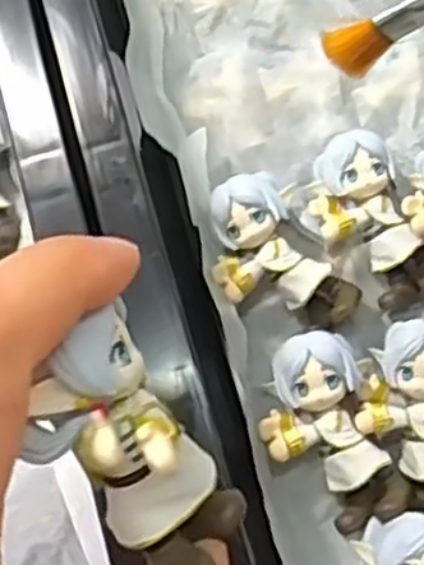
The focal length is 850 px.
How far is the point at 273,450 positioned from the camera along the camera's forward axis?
0.277 meters

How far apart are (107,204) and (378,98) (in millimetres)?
127

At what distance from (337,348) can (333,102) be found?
4.07 inches

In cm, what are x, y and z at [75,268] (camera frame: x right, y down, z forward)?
(-2.2, -0.3, 14.4)

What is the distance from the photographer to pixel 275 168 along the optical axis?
0.323 meters

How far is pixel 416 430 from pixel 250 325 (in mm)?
70

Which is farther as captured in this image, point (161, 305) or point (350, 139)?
point (350, 139)

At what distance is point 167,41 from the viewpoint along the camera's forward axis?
335 millimetres

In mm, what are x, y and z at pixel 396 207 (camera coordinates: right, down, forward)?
(65, -26, 293)

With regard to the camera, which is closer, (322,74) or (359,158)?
(359,158)

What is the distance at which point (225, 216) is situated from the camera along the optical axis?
291 millimetres

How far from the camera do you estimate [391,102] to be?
0.323 m

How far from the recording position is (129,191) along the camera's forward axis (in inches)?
10.18

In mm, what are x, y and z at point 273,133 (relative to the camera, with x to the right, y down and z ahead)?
(24, -59, 328)

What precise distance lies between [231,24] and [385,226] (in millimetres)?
112

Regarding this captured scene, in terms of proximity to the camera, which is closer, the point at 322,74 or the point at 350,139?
the point at 350,139

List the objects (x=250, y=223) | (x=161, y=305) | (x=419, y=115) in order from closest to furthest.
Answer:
(x=161, y=305) < (x=250, y=223) < (x=419, y=115)

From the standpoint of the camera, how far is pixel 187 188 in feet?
1.028

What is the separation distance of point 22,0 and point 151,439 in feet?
0.603

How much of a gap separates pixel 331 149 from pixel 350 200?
19 millimetres

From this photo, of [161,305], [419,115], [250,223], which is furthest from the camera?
[419,115]

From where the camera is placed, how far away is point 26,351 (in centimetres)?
13.7

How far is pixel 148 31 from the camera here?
330 millimetres
